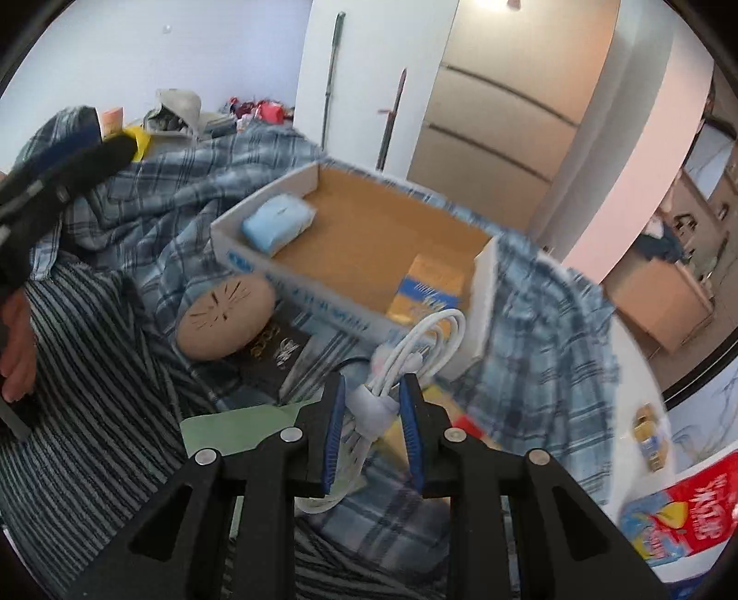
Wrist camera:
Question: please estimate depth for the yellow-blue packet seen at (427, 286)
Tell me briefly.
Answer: 0.248 m, roughly.

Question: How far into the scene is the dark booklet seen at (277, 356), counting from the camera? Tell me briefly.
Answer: Around 0.178 m.

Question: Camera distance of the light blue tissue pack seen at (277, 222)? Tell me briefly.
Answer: Roughly 0.244 m.

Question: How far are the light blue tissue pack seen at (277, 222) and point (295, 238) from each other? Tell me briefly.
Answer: Just about 0.038 m.

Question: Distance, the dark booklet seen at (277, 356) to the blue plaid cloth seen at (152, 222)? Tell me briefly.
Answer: Around 0.228 m, point to point.

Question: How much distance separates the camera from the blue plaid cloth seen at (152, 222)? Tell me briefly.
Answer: Somewhere near 0.237 m.

